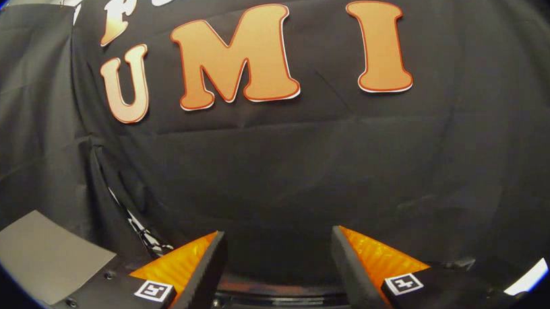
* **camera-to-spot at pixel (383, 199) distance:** 62 centimetres
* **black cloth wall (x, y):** (311, 165)
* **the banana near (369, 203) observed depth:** banana not found
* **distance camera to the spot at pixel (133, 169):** 89 centimetres
